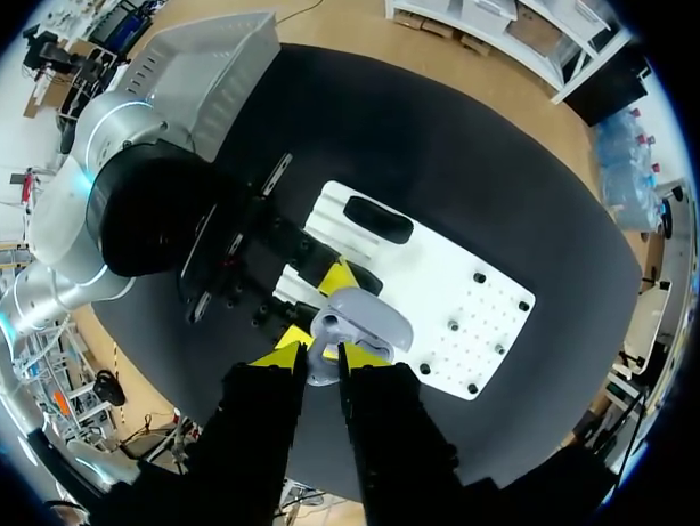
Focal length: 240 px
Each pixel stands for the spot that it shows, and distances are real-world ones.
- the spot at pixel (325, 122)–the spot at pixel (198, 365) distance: 394 mm.
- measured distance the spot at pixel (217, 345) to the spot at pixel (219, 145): 280 mm.
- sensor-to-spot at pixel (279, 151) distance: 261 mm.
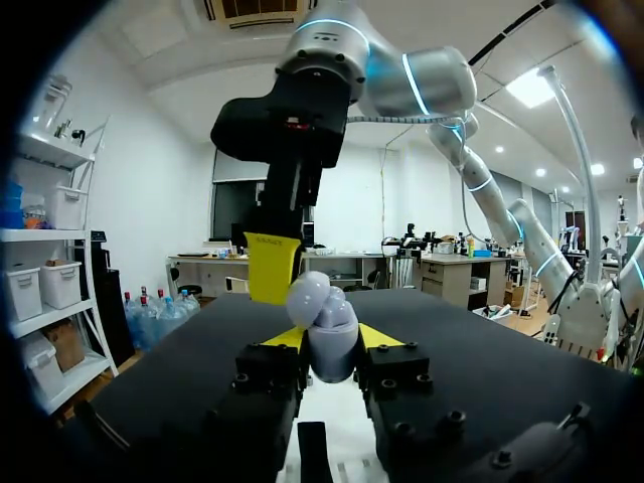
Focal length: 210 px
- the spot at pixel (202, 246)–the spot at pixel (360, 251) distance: 2320 mm.
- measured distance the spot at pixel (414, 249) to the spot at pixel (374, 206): 1093 mm.
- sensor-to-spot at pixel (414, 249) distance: 2125 mm.
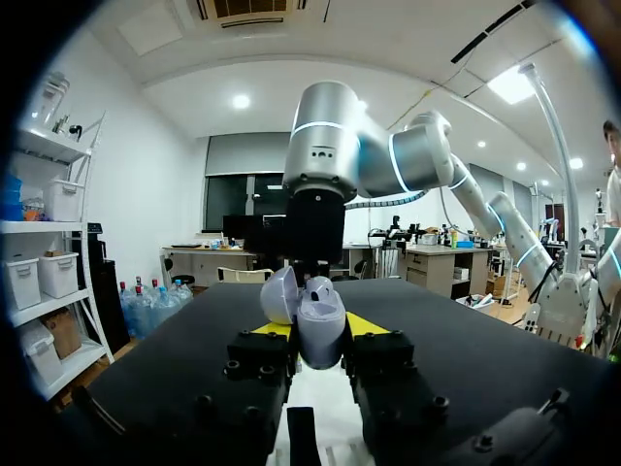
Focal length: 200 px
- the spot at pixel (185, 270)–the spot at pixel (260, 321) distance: 2912 mm.
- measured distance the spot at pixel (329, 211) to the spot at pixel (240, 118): 2835 mm.
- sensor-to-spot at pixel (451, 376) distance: 174 mm.
